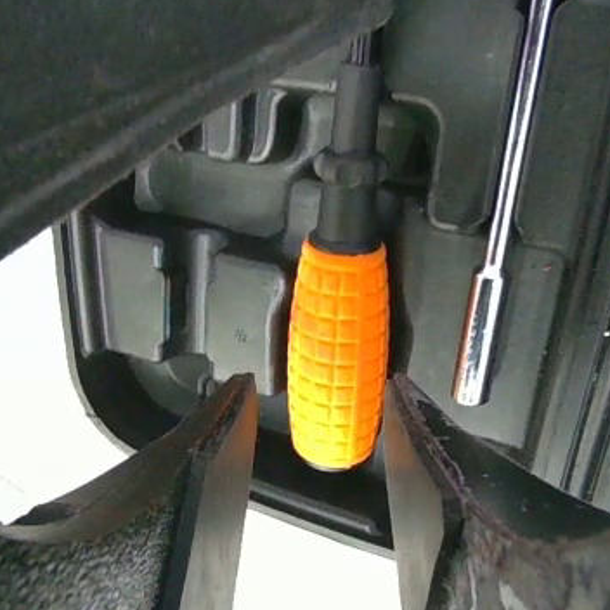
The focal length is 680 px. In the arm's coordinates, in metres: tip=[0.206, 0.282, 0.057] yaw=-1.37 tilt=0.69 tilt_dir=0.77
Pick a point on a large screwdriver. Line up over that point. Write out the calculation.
Large screwdriver: pixel (340, 297)
Where the gripper would land: (352, 357)
Gap right in the image ≈ -0.003 m
Gap up in the image ≈ 0.016 m
Image right, in the arm's axes = (cos(yaw), sin(yaw)) = (cos(-1.37), sin(-1.37)) = (0.199, -0.980)
Image up, in the arm's axes = (-sin(yaw), cos(yaw)) = (0.980, 0.199)
Move = gap right × image right + gap up × image up = -0.003 × (0.199, -0.980) + 0.016 × (0.980, 0.199) = (0.015, 0.006) m
Goal = tip + move = (0.206, 0.282) + (0.015, 0.006) = (0.221, 0.288) m
Length of the move = √(0.015² + 0.006²) = 0.016 m
Already lined up (within 0.02 m)? 0.016 < 0.02, so yes
